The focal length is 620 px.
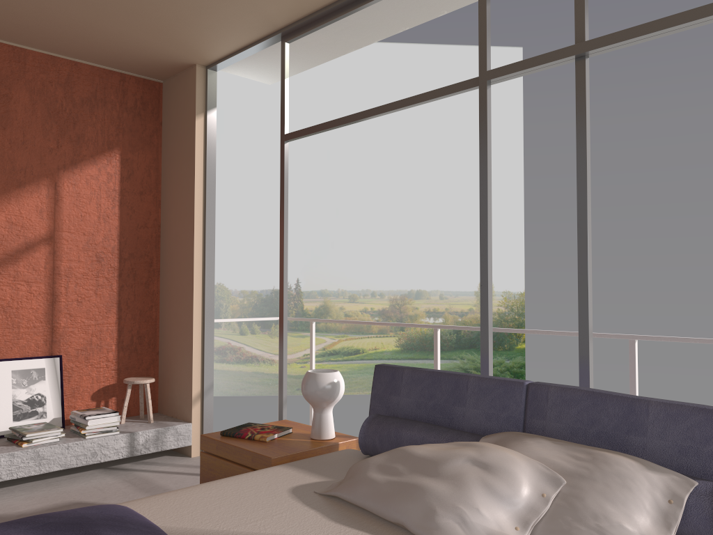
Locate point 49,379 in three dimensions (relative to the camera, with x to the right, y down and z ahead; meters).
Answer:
(-2.32, 0.85, 4.67)

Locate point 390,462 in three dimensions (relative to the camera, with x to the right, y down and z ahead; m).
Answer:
(0.12, 0.69, 2.18)

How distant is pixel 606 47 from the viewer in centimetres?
268

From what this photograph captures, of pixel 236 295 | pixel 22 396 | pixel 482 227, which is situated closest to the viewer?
pixel 482 227

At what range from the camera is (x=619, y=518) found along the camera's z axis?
1.76 metres

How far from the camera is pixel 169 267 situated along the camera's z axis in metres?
5.24

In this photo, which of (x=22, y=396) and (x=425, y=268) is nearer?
(x=22, y=396)

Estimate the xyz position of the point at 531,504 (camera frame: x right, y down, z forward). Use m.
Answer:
(0.53, 0.72, 1.87)

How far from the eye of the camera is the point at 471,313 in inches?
878

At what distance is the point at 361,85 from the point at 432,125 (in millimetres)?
2956

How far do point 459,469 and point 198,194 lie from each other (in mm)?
3625

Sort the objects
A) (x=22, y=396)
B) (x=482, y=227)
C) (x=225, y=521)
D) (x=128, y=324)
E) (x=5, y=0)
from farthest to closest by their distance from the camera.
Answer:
(x=128, y=324)
(x=22, y=396)
(x=5, y=0)
(x=482, y=227)
(x=225, y=521)

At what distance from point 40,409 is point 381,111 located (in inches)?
130

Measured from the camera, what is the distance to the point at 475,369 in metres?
22.2

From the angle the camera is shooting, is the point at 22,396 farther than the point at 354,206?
No

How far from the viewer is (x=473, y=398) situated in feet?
8.50

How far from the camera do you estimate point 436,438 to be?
97.5 inches

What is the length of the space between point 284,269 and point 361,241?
17.8m

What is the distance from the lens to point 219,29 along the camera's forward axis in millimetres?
4355

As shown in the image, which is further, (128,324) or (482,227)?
(128,324)

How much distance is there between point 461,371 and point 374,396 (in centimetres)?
1981

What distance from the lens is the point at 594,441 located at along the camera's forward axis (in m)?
2.20

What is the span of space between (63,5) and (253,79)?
5.60ft
